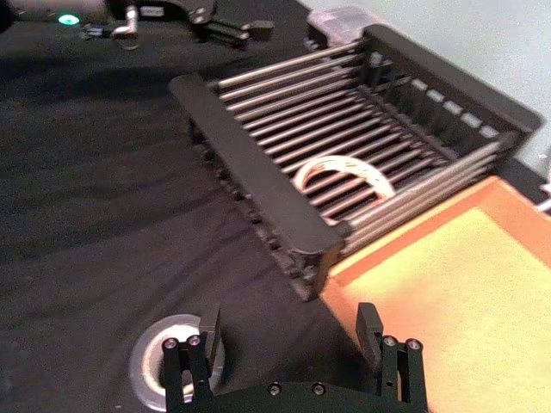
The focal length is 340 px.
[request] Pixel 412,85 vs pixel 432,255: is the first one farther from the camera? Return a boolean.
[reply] true
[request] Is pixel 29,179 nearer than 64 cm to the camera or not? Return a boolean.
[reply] true
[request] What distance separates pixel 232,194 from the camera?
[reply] Close to 32.8 cm.
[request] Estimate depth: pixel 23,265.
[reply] I'd say 28.2 cm.
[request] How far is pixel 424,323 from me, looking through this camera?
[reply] The camera is 26.4 cm from pixel 424,323.
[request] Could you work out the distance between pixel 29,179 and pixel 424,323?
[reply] Looks like 39.3 cm.
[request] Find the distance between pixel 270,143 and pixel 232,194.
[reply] About 8.3 cm, straight-line.
